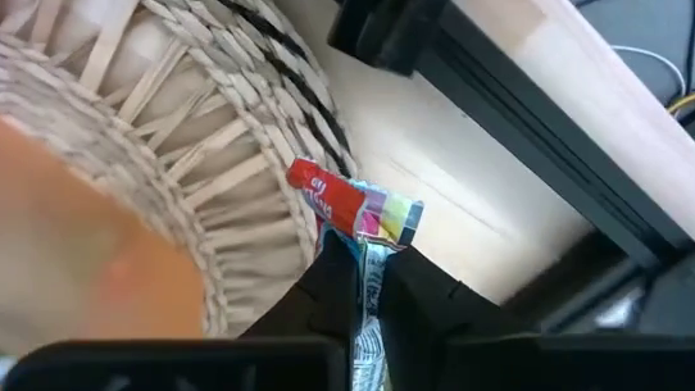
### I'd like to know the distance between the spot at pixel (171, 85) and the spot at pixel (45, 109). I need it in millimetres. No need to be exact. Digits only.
43

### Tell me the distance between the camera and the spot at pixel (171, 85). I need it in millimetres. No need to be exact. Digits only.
131

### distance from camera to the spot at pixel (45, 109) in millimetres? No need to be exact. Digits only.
131

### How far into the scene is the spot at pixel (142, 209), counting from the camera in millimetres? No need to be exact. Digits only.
153

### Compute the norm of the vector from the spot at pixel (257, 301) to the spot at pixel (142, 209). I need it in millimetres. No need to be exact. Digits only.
61

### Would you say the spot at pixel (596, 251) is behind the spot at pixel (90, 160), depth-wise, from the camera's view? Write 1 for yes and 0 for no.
1

